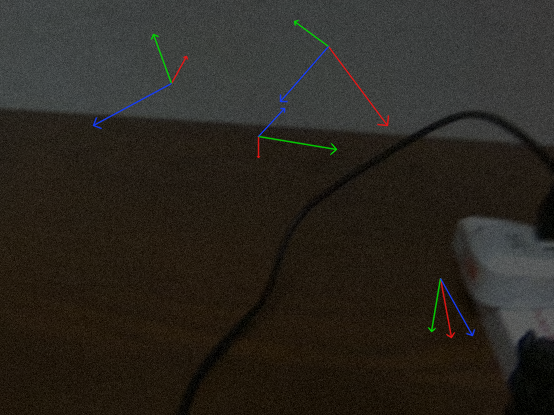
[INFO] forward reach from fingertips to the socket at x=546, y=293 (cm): 19.5
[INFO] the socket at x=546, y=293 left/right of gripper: right
